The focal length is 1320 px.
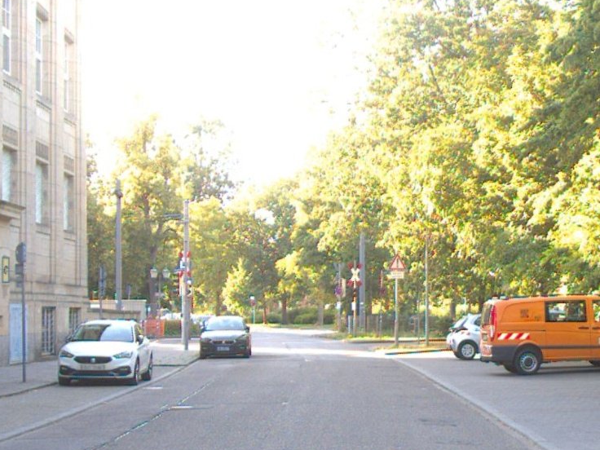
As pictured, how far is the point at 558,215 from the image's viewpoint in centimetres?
3938

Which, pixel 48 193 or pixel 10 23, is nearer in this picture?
pixel 10 23

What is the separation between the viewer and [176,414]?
69.5ft

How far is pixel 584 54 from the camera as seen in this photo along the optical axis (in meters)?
25.9

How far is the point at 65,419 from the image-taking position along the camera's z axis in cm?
2101

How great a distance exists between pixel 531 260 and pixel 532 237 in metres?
1.48

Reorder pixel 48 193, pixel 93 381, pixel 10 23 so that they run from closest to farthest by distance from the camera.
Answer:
1. pixel 93 381
2. pixel 10 23
3. pixel 48 193

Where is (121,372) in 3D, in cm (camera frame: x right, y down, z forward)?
(-404, 320, 2998)

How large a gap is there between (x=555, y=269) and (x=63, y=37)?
56.6ft

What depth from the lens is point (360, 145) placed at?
60840 millimetres

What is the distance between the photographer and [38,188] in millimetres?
40953

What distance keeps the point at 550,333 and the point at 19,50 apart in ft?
54.9

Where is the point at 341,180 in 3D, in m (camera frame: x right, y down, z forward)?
(1.94, -1.95, 61.59)

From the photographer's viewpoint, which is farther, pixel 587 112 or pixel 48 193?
pixel 48 193

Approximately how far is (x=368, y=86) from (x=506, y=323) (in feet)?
81.1

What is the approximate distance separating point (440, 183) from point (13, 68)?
60.7 feet

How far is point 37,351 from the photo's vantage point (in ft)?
126

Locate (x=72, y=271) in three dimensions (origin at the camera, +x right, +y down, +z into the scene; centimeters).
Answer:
(-747, 149, 4404)

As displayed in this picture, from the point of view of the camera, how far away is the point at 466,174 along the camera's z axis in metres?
47.9

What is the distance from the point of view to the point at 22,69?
126 feet

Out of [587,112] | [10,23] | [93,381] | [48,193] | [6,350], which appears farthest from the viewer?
[48,193]

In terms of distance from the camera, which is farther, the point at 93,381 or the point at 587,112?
the point at 93,381

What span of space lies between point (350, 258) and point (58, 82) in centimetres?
3466
